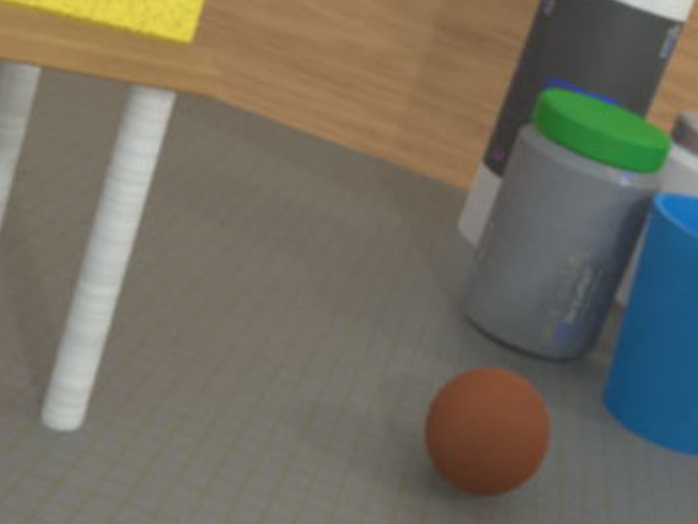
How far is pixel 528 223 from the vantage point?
510 millimetres

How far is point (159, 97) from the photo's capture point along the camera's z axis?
1.121ft

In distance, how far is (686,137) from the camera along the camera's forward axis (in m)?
0.59

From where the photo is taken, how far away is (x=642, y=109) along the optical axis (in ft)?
2.02

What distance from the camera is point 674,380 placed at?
18.67 inches

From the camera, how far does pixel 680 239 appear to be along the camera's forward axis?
1.506ft

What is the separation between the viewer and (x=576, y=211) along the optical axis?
0.50m
